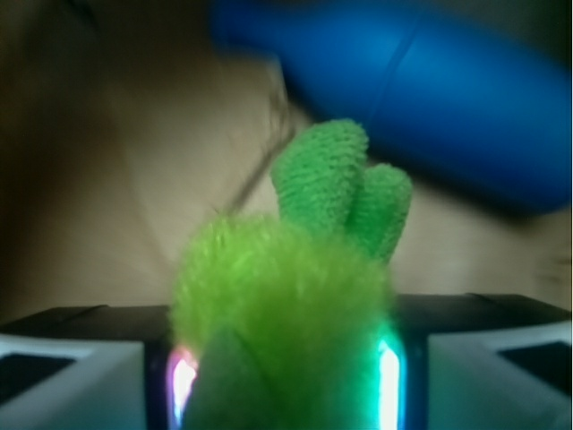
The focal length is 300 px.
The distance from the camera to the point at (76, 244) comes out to 10 cm.
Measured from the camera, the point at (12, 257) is 10 cm away.
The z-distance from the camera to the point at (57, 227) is 10 cm.
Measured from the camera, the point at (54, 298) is 10 cm away.
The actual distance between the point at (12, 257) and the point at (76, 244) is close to 3 cm.
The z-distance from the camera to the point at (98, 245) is 10 cm.
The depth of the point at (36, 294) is 10 cm.
